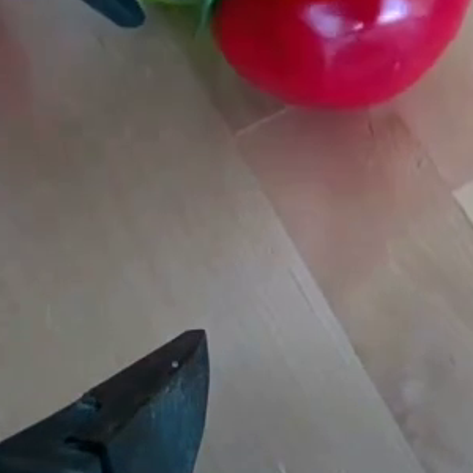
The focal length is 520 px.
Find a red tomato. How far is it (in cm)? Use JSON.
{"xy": [333, 46], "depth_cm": 12.4}
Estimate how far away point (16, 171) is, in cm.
15.3
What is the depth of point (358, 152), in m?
0.153
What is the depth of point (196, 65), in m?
0.161
